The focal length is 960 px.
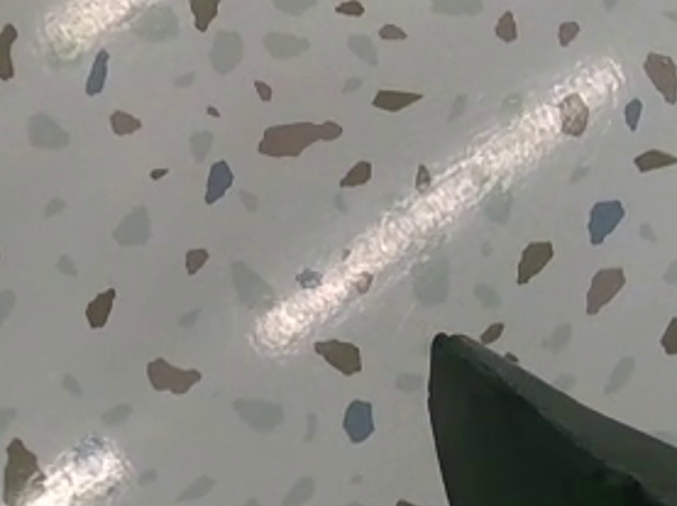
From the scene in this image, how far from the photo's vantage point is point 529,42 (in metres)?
0.37

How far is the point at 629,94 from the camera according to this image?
0.38 metres

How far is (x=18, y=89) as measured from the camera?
32.1cm

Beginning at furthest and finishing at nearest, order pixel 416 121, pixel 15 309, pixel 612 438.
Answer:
pixel 416 121 > pixel 15 309 > pixel 612 438

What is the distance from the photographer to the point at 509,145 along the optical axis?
0.37 meters

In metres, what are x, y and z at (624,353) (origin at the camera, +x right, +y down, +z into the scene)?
(0.108, 0.038, 0.389)

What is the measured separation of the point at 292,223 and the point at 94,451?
10.9 cm

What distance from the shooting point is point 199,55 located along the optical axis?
33.5 cm

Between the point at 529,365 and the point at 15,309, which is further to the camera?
the point at 529,365

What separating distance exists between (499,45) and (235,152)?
107mm

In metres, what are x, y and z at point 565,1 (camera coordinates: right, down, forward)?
(0.085, -0.095, 0.368)

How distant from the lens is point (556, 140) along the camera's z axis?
37.3 cm

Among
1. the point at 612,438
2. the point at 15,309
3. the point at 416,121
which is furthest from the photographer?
the point at 416,121

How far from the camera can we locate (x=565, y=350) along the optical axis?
38.2 cm

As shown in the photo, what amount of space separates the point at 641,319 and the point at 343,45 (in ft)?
0.52

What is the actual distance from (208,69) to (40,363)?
12.1 centimetres

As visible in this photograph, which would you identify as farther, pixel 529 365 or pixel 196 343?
pixel 529 365

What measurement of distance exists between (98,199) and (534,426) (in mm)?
249

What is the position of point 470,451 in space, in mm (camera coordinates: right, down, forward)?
(17, 26, 132)

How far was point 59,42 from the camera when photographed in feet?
1.06

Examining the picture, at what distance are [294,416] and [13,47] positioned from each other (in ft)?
0.55

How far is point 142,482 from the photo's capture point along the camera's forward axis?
0.35 metres
